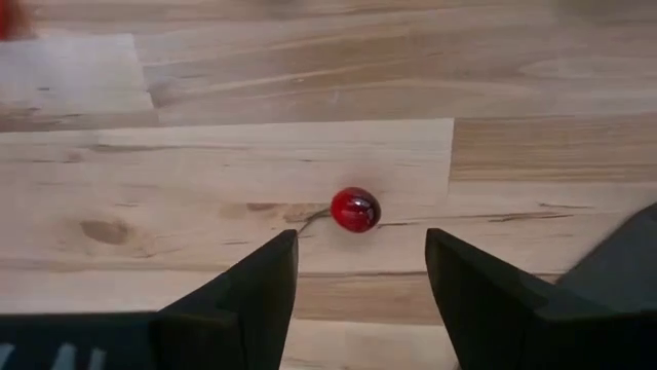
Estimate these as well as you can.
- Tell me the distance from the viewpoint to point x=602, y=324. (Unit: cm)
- 4.4 cm
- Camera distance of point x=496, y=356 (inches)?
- 2.7 in
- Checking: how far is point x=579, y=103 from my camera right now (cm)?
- 14.3 cm
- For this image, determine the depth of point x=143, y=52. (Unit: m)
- 0.153 m
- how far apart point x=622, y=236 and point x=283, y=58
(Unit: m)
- 0.186 m
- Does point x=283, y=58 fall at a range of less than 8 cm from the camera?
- no
